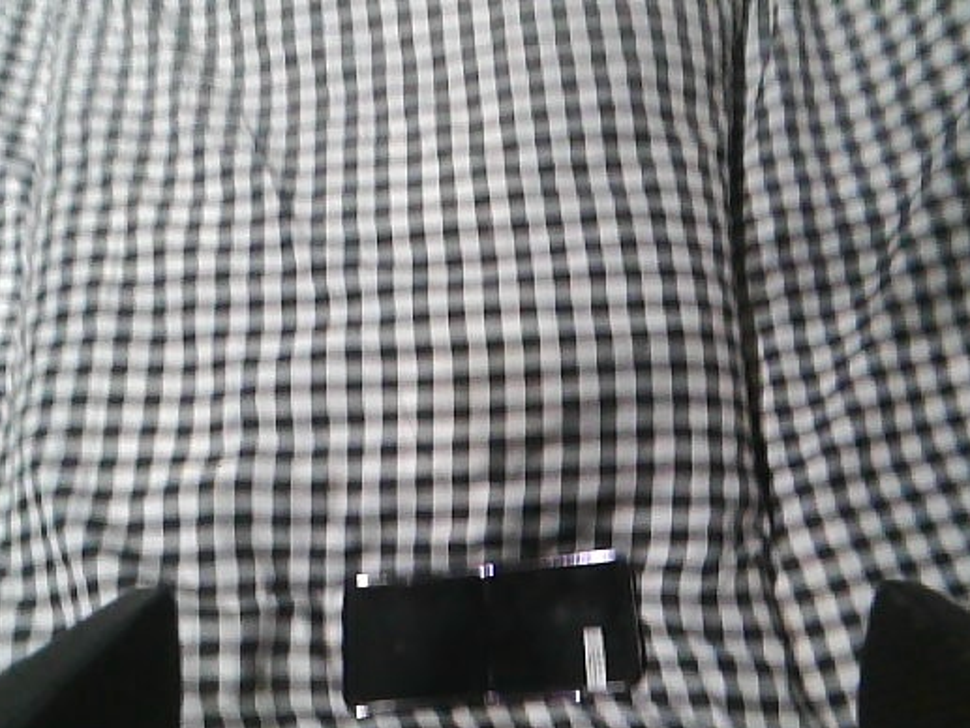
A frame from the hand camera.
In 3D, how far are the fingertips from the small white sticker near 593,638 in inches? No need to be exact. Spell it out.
Sixteen inches
